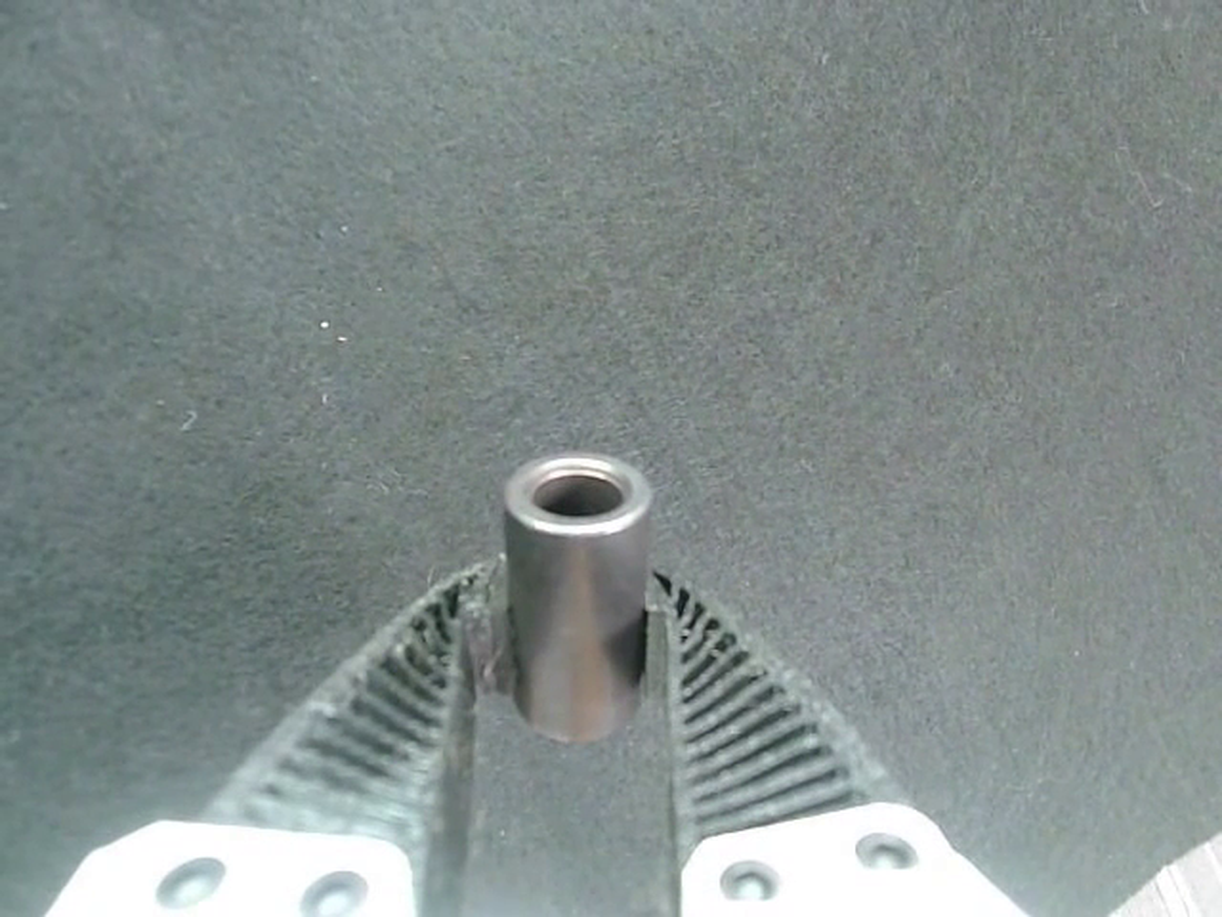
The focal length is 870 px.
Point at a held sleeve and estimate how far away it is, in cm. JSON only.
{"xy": [575, 545], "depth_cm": 10.9}
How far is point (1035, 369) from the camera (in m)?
0.22
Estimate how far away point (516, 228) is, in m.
0.18
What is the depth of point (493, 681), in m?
0.12
